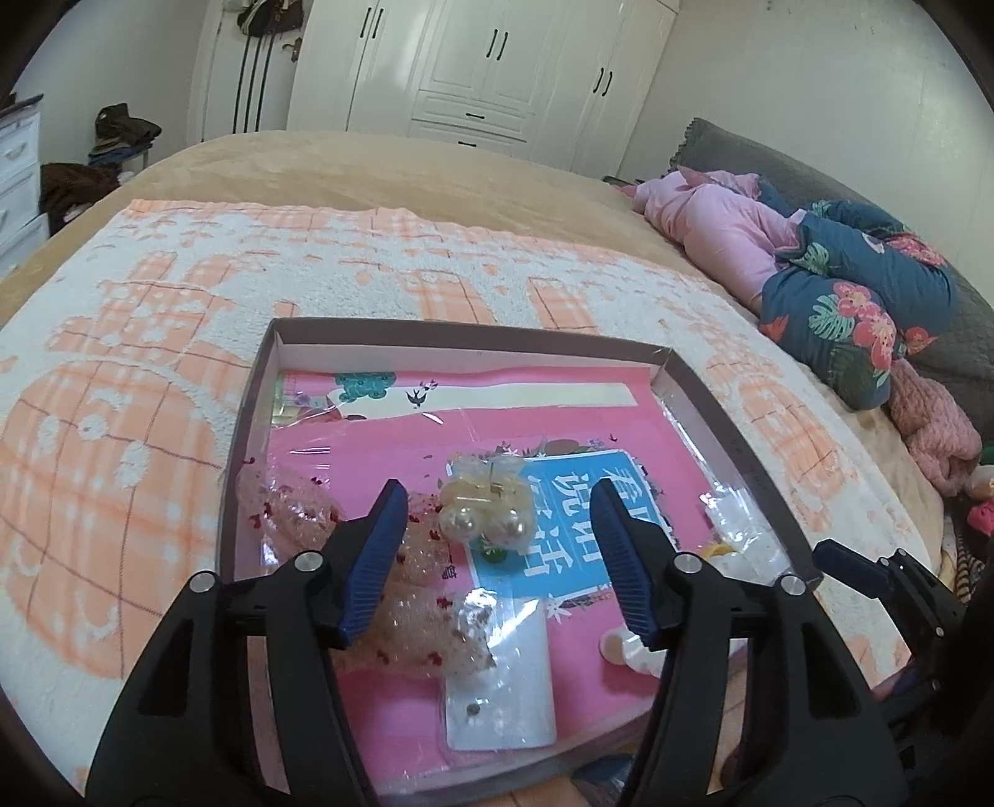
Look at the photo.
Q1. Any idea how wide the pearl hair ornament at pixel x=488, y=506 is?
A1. roughly 4.2 cm

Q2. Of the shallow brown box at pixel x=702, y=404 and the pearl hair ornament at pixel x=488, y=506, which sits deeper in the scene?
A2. The shallow brown box lies farther out.

